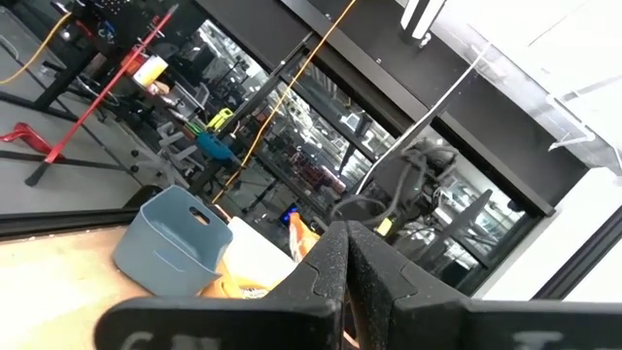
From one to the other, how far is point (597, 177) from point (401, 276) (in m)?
4.299

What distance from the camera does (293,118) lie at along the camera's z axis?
3.542 m

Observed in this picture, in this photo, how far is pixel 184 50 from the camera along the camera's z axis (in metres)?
3.513

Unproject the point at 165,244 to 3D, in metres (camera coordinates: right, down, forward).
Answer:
(-0.193, 0.086, 0.408)

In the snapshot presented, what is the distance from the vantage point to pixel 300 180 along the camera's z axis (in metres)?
3.543

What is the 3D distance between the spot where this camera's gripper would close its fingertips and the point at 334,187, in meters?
3.432

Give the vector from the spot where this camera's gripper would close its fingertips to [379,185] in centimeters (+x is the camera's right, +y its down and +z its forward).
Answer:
(8.6, -0.9, 35.4)

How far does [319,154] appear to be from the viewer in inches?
139.37

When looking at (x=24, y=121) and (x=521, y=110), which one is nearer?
(x=24, y=121)

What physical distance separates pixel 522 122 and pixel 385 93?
1.515 m

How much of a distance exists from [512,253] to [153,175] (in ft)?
12.764

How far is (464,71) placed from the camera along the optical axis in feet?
11.279

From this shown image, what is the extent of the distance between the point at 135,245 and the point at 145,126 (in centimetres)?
359.9

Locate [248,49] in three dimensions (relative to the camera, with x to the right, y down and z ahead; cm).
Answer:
(-73.8, -145.4, 353.0)

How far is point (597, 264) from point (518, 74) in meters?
2.939

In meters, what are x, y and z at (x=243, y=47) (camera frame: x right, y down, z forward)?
(-0.794, -1.479, 3.537)

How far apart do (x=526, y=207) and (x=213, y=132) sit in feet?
11.082

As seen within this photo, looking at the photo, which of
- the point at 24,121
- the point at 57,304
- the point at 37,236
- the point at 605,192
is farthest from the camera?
the point at 605,192

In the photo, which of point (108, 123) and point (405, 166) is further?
point (108, 123)

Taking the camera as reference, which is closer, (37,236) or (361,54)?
(37,236)

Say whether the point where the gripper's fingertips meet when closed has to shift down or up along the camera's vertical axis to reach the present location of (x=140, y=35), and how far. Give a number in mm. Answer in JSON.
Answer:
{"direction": "up", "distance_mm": 963}

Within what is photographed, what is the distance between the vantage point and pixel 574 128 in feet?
9.995

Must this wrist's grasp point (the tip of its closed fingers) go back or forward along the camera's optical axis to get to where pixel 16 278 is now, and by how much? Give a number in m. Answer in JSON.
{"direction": "forward", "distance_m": 0.193}

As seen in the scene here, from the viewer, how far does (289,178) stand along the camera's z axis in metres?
3.535

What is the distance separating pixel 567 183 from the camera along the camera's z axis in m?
3.375

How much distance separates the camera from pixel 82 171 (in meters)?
2.256

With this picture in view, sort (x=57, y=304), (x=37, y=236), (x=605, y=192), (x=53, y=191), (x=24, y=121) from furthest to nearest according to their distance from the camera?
(x=605, y=192), (x=24, y=121), (x=53, y=191), (x=37, y=236), (x=57, y=304)
